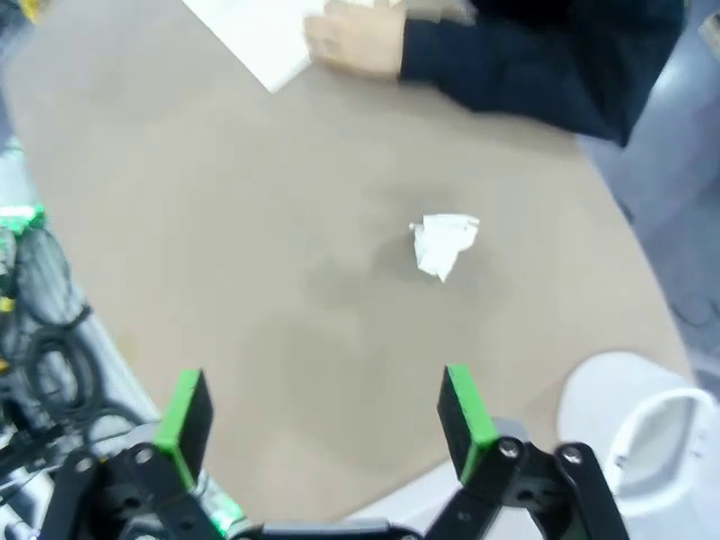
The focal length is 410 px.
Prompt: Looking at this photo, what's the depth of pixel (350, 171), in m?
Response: Somewhere near 0.412 metres.

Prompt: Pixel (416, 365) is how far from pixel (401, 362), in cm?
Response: About 1.7 centimetres, straight-line.

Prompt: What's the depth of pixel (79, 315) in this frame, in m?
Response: 0.609 metres from the camera.

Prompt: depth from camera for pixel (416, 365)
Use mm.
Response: Somewhere near 425 millimetres.

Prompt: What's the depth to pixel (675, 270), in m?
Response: Approximately 1.213 metres.

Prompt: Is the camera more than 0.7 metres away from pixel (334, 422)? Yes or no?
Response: No

